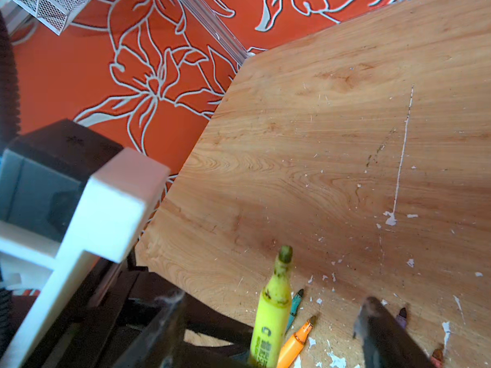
**In which lateral direction, left or right, does the green pen located at (299, 294) sit relative to the gripper? Tell me briefly.**
I'm going with right.

**In this image, how far are the gripper's fingertips from the orange pen located at (294, 345)? Tell me briefly.**
Around 21.4 centimeters, I'd say.

**Can you tell how far the green pen located at (299, 294) is from the camera? Tell me briefly.**
About 29.7 centimeters.

